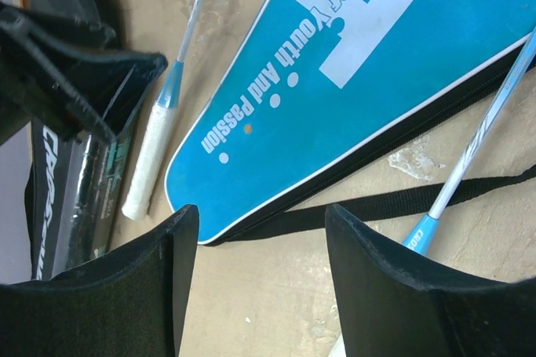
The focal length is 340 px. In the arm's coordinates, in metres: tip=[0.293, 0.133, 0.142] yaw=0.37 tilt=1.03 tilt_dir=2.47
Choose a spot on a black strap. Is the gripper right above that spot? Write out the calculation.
Black strap: at (410, 201)
Where the gripper would land: (379, 186)
Offset right in the image ≈ 0.022 m
Offset up in the image ≈ -0.009 m
Image right, in the arm's axes = (cos(yaw), sin(yaw)) = (cos(0.37), sin(0.37)) = (0.932, 0.362)
Image up, in the arm's axes = (-sin(yaw), cos(yaw)) = (-0.362, 0.932)
Move = offset right * image right + offset up * image up = 0.022 * (0.932, 0.362) + (-0.009) * (-0.362, 0.932) = (0.024, 0.000) m
Target = tip + move = (0.293, 0.133) + (0.024, 0.000) = (0.317, 0.133) m
Distance to move = sqrt(0.024^2 + 0.000^2) = 0.024 m
Lined up (within 0.02 m)? 0.024 >= 0.02, so no
